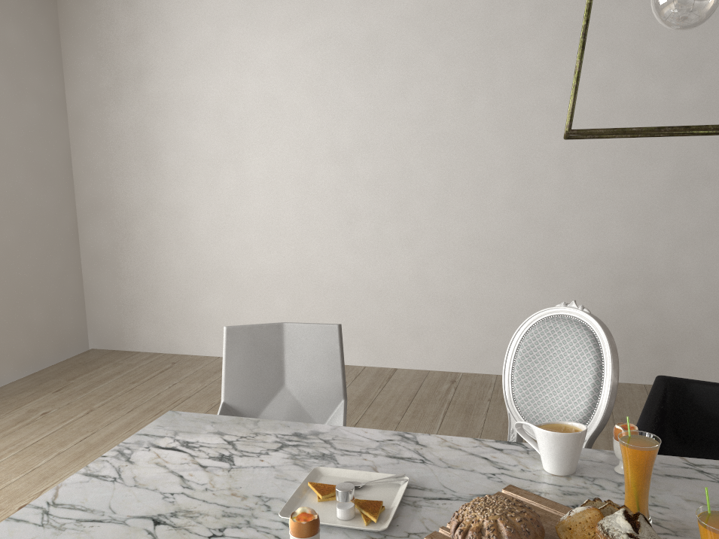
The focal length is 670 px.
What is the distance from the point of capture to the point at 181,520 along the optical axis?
1.26 m

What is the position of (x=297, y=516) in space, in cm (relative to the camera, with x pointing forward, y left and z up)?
(107, 10, -40)

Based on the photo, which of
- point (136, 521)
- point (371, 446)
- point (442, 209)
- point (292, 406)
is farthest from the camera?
point (442, 209)

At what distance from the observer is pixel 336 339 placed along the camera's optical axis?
206cm

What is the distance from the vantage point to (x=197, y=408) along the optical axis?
3423 mm

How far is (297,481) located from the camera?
1.39m

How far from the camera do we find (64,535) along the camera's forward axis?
122 cm

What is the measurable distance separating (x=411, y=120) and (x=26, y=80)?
7.58 ft

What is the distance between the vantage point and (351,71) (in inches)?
148

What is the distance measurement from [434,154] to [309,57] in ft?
3.00

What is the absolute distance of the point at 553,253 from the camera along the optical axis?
142 inches

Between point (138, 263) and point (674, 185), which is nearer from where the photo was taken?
point (674, 185)

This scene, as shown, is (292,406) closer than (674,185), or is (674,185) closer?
(292,406)

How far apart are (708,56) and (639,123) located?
43cm

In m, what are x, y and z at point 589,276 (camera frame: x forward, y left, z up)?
(3.58, -1.24, -0.04)

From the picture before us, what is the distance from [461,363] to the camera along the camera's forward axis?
12.7ft

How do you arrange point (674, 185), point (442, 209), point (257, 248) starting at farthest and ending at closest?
point (257, 248)
point (442, 209)
point (674, 185)

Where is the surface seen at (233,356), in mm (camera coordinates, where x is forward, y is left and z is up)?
(2072, 389, -269)

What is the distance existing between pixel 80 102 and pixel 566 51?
2978mm

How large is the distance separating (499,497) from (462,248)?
271 cm

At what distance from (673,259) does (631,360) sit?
0.59m

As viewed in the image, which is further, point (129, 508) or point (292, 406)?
point (292, 406)

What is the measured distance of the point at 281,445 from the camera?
1573 mm
